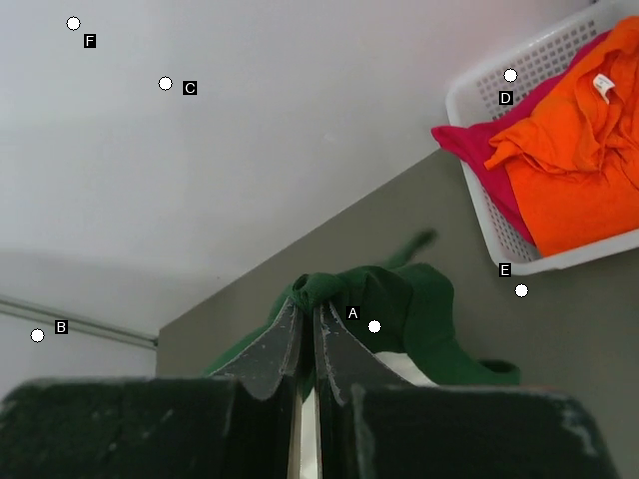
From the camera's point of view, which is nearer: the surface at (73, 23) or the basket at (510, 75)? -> the surface at (73, 23)
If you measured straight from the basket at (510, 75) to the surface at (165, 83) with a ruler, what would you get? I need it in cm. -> ~51 cm
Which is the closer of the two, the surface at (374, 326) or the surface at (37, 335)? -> the surface at (374, 326)
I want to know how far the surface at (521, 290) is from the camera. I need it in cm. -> ~53 cm
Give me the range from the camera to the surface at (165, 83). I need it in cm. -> ~54 cm
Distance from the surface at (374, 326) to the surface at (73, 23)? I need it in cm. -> ~53 cm
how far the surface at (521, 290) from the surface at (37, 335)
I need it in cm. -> ~100 cm
